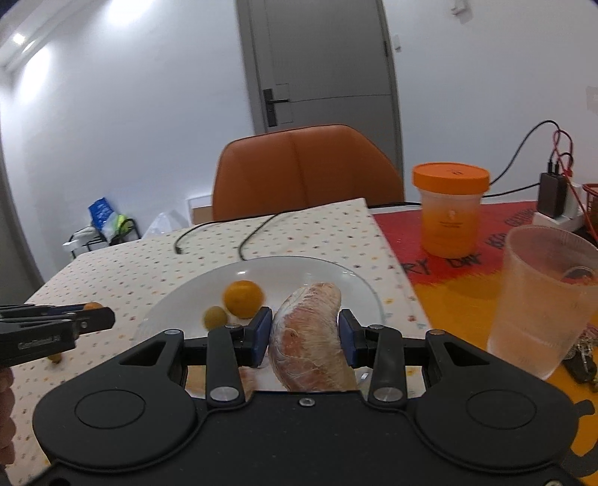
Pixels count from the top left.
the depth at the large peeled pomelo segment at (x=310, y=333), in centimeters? 11.4 cm.
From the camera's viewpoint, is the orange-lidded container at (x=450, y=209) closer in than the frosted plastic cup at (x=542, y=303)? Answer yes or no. No.
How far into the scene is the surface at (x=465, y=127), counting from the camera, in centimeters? 87.6 cm.
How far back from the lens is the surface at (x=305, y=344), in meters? 0.110 m.
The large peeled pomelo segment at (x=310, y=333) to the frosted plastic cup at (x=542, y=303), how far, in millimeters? 134 mm.
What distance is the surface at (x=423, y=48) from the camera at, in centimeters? 96.7 cm.
